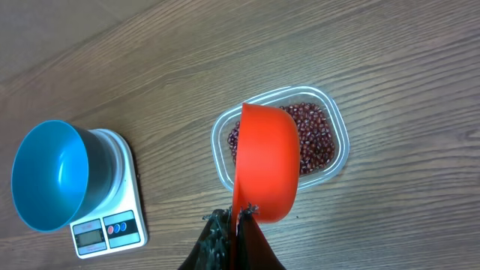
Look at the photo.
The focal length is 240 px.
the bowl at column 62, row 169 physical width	6.6 inches.
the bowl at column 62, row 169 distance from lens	17.2 inches.
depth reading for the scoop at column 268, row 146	4.1 inches.
